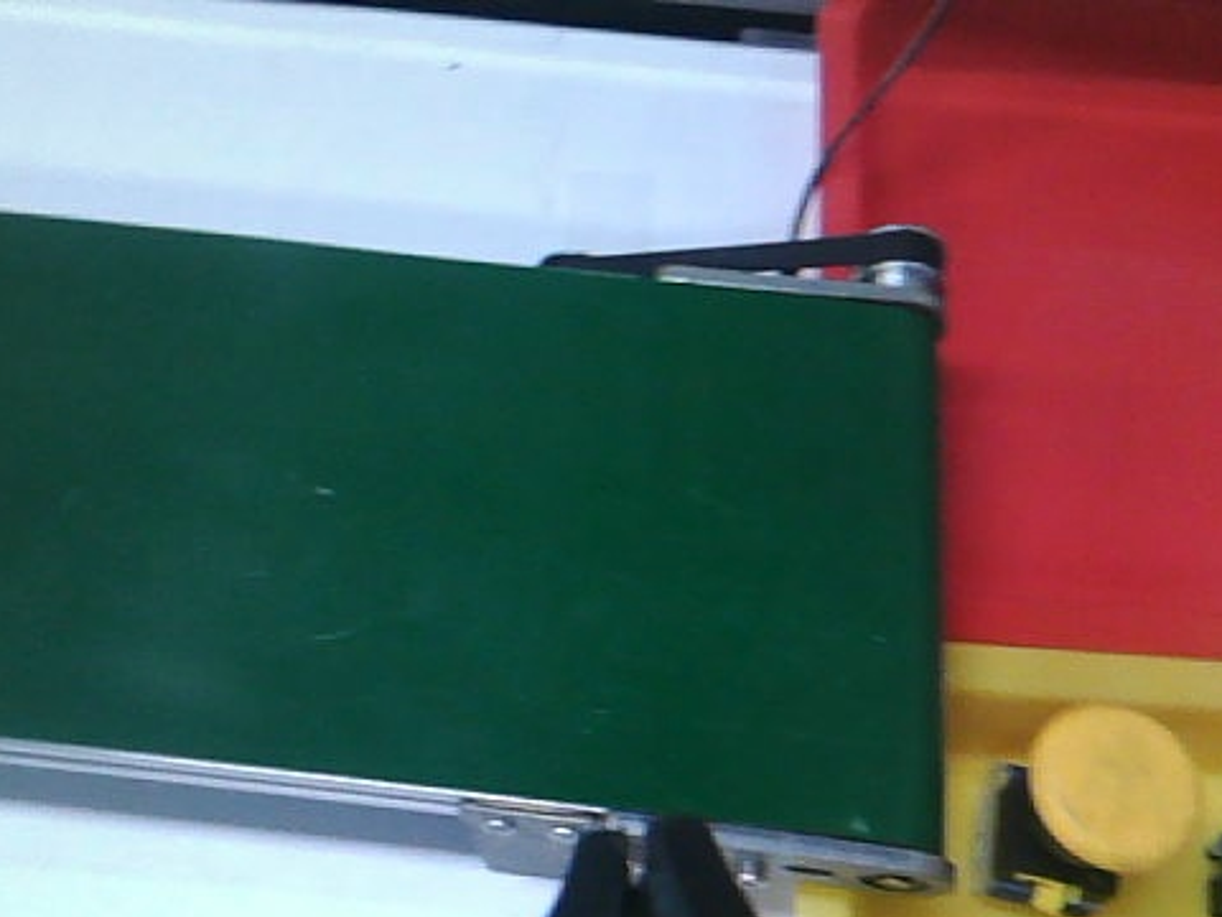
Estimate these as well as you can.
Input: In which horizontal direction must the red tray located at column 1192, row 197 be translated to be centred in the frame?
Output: Left.
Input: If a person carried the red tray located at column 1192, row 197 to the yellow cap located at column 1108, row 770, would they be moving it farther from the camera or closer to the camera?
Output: Closer.
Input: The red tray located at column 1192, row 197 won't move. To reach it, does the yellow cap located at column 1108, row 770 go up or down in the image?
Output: Up.
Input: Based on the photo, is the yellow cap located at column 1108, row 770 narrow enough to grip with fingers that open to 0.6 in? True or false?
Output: False.
